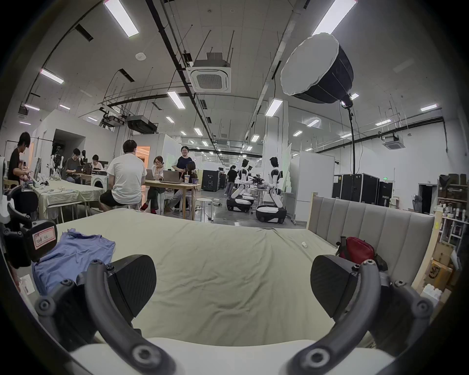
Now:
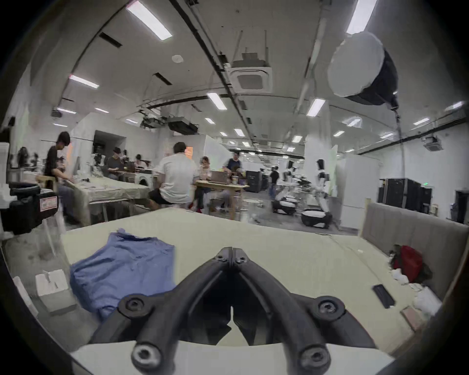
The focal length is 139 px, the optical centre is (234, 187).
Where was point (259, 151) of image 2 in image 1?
[219, 151]
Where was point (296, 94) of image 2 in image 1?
[257, 94]
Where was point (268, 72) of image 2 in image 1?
[227, 72]
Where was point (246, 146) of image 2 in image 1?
[205, 145]
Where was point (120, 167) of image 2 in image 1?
[77, 169]
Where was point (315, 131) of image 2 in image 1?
[274, 130]
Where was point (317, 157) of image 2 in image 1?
[271, 155]
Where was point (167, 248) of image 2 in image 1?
[108, 244]
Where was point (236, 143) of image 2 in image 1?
[195, 142]
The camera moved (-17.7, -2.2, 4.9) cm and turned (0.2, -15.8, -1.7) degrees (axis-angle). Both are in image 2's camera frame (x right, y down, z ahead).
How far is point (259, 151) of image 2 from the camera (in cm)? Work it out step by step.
Same point in image 1: (219, 151)
Lens distortion: small
Corrected for the turn = (219, 151) rotated by (-0.2, 15.8, 1.7) degrees = (259, 151)
Parallax in x = 259 - 259 = 0 px, too small to triangulate
Estimated depth ≈ 870.1 cm
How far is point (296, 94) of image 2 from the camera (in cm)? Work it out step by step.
Same point in image 1: (257, 94)
Lens distortion: too large to triangulate
Estimated depth ≈ 481.7 cm
